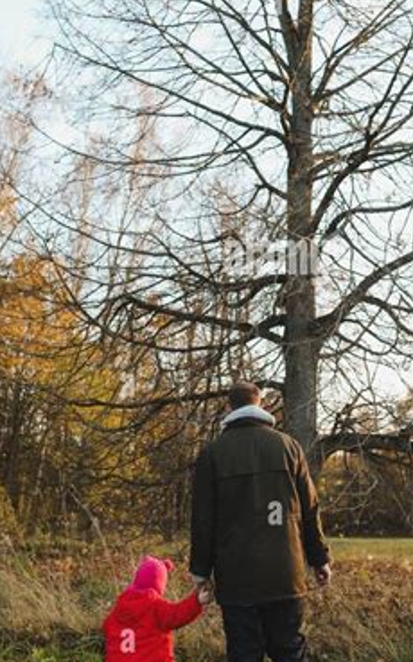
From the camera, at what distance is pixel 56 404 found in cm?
916

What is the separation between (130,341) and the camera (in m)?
8.92

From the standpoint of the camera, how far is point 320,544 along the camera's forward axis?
5159 millimetres

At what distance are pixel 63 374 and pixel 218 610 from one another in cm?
307

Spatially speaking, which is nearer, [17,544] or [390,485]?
[390,485]

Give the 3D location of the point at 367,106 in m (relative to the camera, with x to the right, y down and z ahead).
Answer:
(1.57, -2.20, 8.67)

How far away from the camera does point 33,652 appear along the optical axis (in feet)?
22.9

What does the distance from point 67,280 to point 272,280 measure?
2023mm

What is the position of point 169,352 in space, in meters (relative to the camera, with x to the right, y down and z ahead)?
(-0.36, 0.21, 9.08)

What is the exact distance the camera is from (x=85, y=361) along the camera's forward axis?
29.8 feet

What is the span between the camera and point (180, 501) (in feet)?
29.8

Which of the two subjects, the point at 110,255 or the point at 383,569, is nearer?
the point at 110,255

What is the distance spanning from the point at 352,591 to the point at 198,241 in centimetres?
358

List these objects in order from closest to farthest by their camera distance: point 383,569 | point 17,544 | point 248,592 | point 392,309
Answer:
point 248,592 → point 392,309 → point 383,569 → point 17,544

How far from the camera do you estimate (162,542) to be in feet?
33.5

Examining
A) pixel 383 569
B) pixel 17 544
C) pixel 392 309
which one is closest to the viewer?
pixel 392 309

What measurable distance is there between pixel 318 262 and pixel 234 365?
51.2 inches

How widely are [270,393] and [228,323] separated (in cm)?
108

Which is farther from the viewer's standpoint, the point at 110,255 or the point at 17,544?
the point at 17,544

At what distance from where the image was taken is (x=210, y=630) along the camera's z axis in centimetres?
716

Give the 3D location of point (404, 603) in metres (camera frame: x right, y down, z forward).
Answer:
(1.65, 2.27, 7.44)

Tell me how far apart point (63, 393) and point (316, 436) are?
102 inches

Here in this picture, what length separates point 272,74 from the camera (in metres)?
9.38
